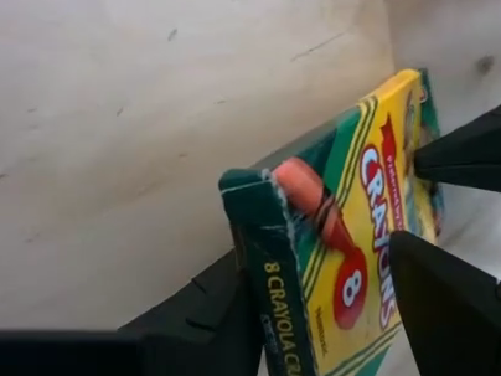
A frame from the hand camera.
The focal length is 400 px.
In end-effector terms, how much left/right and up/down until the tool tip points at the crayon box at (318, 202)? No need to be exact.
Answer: 6 mm to the left, 19 mm up
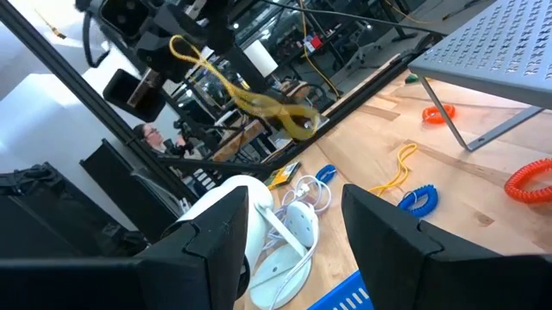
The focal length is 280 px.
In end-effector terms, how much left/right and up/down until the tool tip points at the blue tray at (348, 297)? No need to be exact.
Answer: 53 mm to the right, 149 mm down
